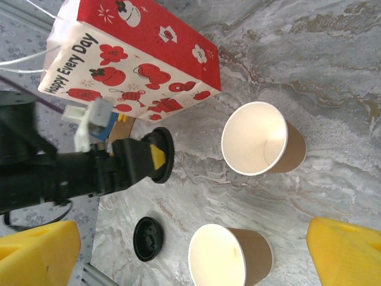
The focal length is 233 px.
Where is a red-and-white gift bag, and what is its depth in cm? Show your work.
Location: (136, 66)
Edges: (63, 37), (220, 79)
Apparent size = sqrt((220 - 63)^2 + (79 - 37)^2) = 163 px
Physical size: about 26.9 cm
Distance = focal length * physical size / apparent size = 233 * 26.9 / 163 = 38.5 cm
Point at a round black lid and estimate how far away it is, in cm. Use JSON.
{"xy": [170, 148], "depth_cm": 34.4}
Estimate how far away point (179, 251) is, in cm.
44.7
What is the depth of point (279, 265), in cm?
30.8
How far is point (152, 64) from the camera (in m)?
0.36
